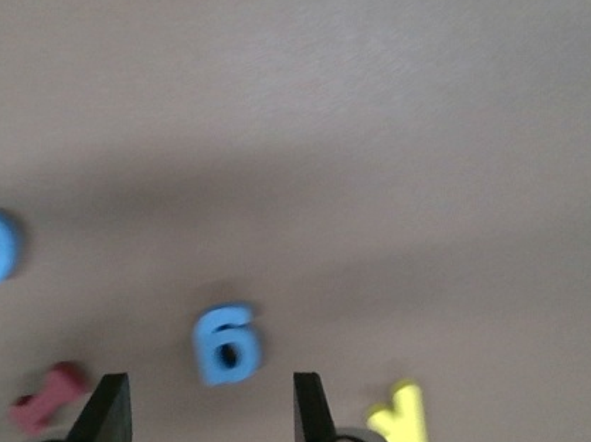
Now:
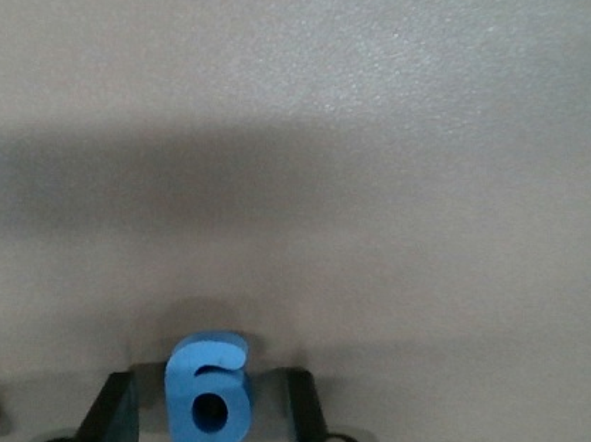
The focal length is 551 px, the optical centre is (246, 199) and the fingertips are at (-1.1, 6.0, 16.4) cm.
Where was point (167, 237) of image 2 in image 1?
[192, 241]
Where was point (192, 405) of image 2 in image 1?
[213, 354]
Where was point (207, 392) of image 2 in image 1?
[225, 343]
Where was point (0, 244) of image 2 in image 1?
[78, 260]
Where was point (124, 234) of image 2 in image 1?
[162, 243]
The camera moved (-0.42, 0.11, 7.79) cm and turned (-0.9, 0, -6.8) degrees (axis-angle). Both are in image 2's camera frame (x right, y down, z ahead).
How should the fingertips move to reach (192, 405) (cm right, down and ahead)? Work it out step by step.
In image 1: (213, 354)
Lens distortion: small
With the camera's turn undone = (213, 354) rotated by (0.9, 0, 6.8) degrees = (196, 340)
Disparity in y = 340 − 405 = -65 px
Pixels from centre = 340 − 199 = 141 px
Depth = (focal length × move down − pixels from centre × move ahead) ÷ disparity = (551 × 0.11 − 141 × 7.79) ÷ (-65) = (60.61 − 1098.39) ÷ (-65) = -1037.78 ÷ (-65) = 16.0 cm
Right of the camera = (x − centre x) × depth ÷ focal length = (192 − 246) × 16.0 ÷ 551 = -1.6 cm
Down from the camera = (y − centre y) × depth ÷ focal length = (405 − 199) × 16.0 ÷ 551 = 6.0 cm
From the fingertips = (right, down, depth) − fingertips = (-1.6, 6.0, 16.0) − (-1.1, 6.0, 16.4) = (-0.5, 0.0, -0.4) cm
Would closing now pinch that exact spot? yes
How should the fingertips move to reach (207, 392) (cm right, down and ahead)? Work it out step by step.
In image 1: (225, 343)
Lens distortion: small
With the camera's turn undone = (225, 343) rotated by (0.9, 0, 6.8) degrees = (209, 330)
Disparity in y = 330 − 392 = -62 px
Pixels from centre = 330 − 199 = 131 px
Depth = (focal length × move down − pixels from centre × move ahead) ÷ disparity = (551 × 0.11 − 131 × 7.79) ÷ (-62) = (60.61 − 1020.49) ÷ (-62) = -959.88 ÷ (-62) = 15.5 cm
Right of the camera = (x − centre x) × depth ÷ focal length = (207 − 246) × 15.5 ÷ 551 = -1.1 cm
Down from the camera = (y − centre y) × depth ÷ focal length = (392 − 199) × 15.5 ÷ 551 = 5.4 cm
From the fingertips = (right, down, depth) − fingertips = (-1.1, 5.4, 15.5) − (-1.1, 6.0, 16.4) = (0.0, -0.6, -0.9) cm
Would closing now pinch that exact spot? yes
